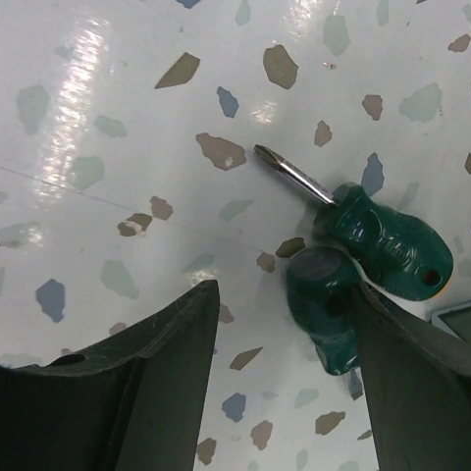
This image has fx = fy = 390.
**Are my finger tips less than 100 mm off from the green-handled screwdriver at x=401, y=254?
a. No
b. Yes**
b.

